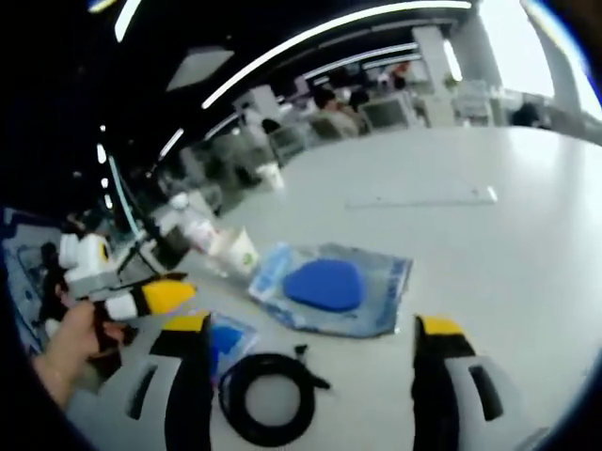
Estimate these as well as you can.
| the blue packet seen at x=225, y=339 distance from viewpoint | 20.2 cm |
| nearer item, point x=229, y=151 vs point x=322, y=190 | point x=322, y=190 |
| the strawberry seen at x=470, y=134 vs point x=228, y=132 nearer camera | can't see any strawberry |
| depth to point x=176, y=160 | 382.7 cm |
